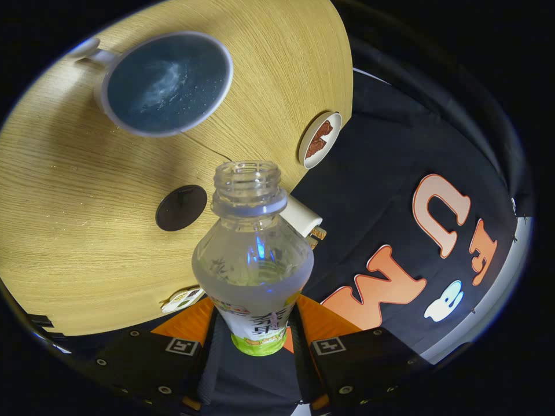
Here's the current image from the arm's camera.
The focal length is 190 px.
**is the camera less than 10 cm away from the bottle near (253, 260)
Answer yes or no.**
Yes

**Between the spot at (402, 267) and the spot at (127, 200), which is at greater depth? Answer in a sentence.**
In terms of distance to the camera, between the spot at (402, 267) and the spot at (127, 200) the larger belongs to the spot at (402, 267).

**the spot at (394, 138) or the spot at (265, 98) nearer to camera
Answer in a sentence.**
In this photo, of the spot at (394, 138) and the spot at (265, 98), the one closer to the camera is the spot at (265, 98).

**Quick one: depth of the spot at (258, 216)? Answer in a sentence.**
The distance between the camera and the spot at (258, 216) comes out to 7.6 cm.

